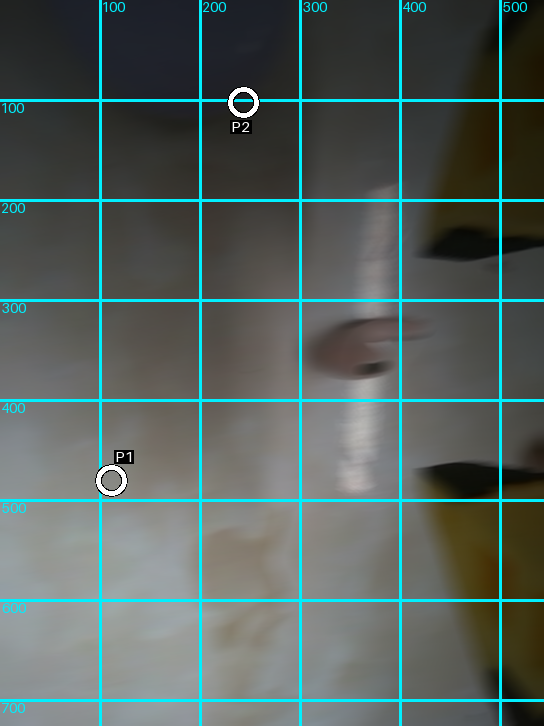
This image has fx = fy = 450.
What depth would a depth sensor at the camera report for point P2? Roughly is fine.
around 11cm

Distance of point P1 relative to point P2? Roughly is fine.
around 10cm

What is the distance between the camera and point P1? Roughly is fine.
around 11cm

